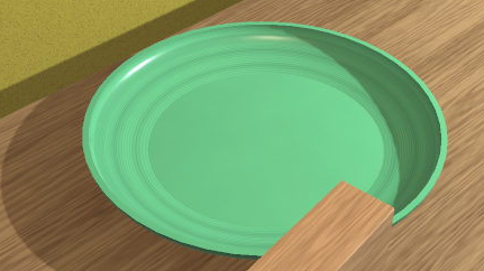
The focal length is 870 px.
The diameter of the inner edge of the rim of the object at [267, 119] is 211 millimeters.
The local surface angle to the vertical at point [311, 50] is 65°.
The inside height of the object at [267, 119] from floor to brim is 18 millimeters.
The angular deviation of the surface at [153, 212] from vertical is 68°.
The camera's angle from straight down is 50°.
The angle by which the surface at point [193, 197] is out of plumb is 90°.
